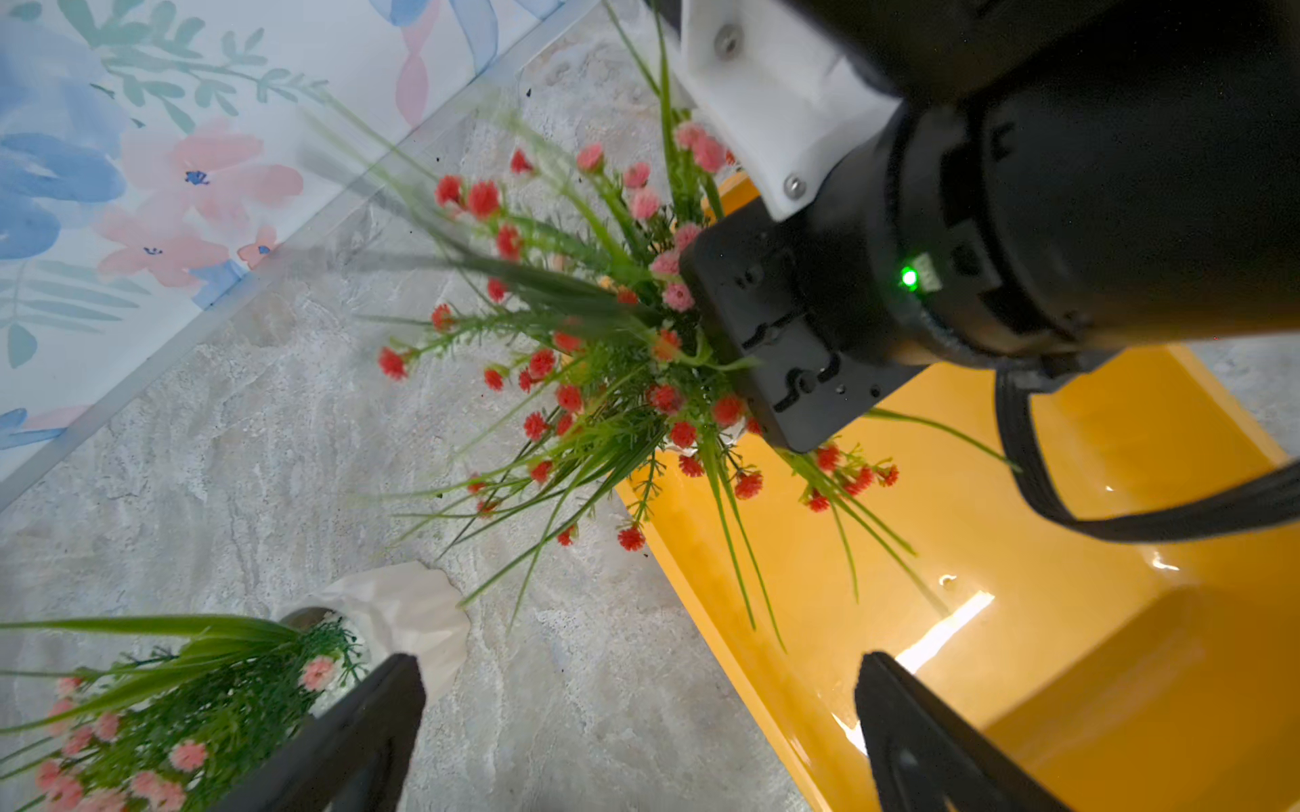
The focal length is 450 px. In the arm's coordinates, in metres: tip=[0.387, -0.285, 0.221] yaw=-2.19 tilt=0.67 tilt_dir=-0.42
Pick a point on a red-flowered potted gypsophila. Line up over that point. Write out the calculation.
Red-flowered potted gypsophila: at (164, 725)
Where the gripper would land: (681, 573)
Offset right in the image ≈ -0.183 m
Offset up in the image ≈ -0.041 m
Image right, in the arm's axes = (cos(yaw), sin(yaw)) = (cos(-2.19), sin(-2.19)) = (-0.580, -0.814)
Image up, in the arm's axes = (-sin(yaw), cos(yaw)) = (0.814, -0.580)
Move = offset right × image right + offset up × image up = -0.183 × (-0.580, -0.814) + (-0.041) × (0.814, -0.580) = (0.073, 0.173) m
Goal = tip + move = (0.387, -0.285) + (0.073, 0.173) = (0.460, -0.112) m
Distance to move = √(0.073² + 0.173²) = 0.188 m
Already lined up (within 0.02 m)? 0.188 ≥ 0.02, so no
